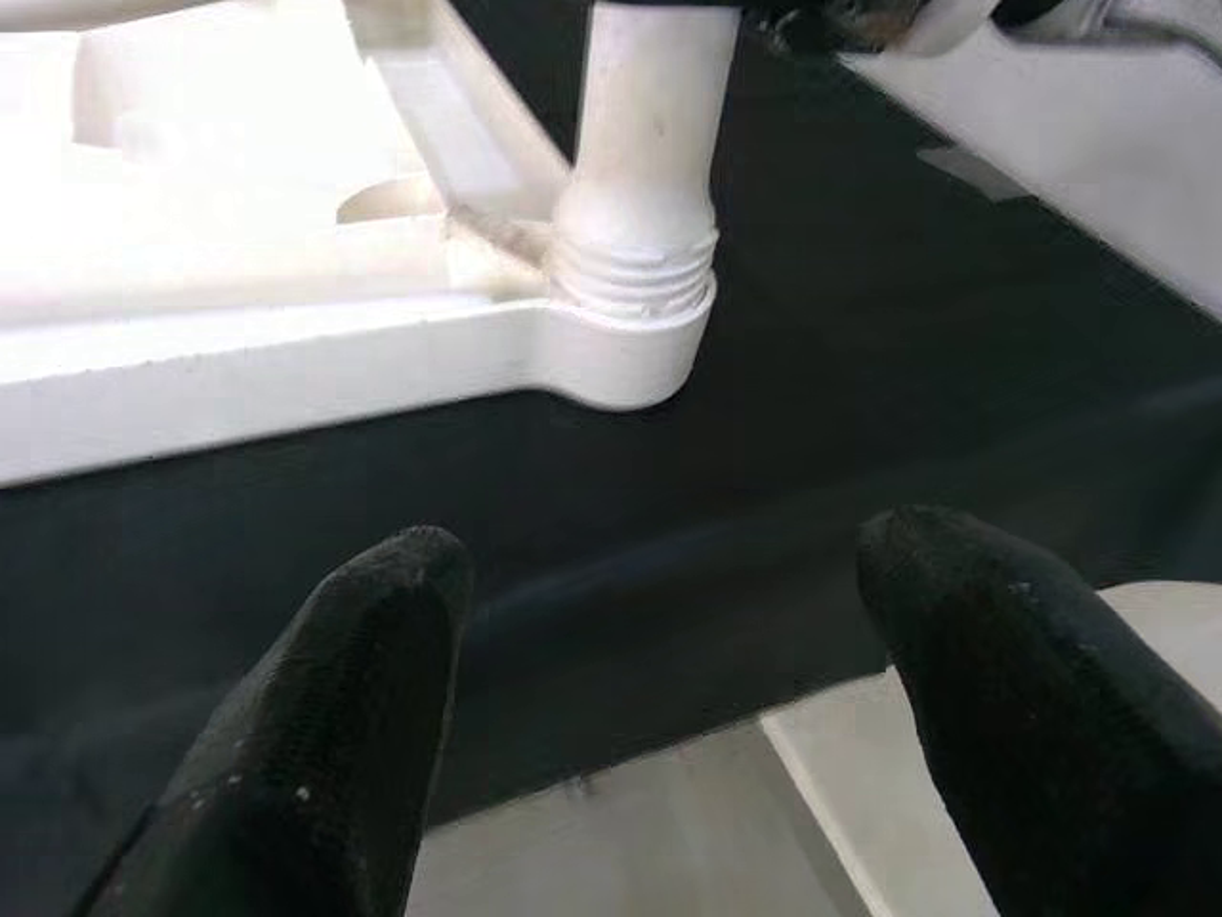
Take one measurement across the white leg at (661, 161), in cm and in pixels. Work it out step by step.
True size ≈ 3.5 cm
Edges: (579, 153), (709, 166)
Apparent size = sqrt((709 - 579)^2 + (166 - 153)^2) = 131 px
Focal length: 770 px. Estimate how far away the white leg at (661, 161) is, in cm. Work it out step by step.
Distance from the camera = focal length * true size / apparent size = 770 * 3.5 / 131 = 20.6 cm
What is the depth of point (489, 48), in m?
0.424
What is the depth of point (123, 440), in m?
0.203
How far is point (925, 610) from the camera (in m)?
0.084
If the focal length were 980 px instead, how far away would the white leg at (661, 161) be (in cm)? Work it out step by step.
Distance from the camera = focal length * true size / apparent size = 980 * 3.5 / 131 = 26.2 cm
